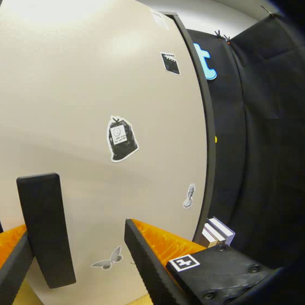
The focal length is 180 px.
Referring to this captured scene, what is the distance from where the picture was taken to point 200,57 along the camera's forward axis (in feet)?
2.764

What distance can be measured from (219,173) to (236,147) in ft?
0.622

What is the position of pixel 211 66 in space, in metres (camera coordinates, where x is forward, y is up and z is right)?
(0.860, 0.514, 0.376)

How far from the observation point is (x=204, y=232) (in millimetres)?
533

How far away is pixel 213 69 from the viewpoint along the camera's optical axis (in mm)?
864

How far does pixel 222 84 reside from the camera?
2.897 ft

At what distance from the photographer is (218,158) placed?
91.7 cm

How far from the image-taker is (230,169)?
95.0cm

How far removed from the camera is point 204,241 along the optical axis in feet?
1.634

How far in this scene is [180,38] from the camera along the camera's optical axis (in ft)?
0.912

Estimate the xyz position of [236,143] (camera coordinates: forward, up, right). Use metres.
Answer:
(0.936, 0.049, 0.481)
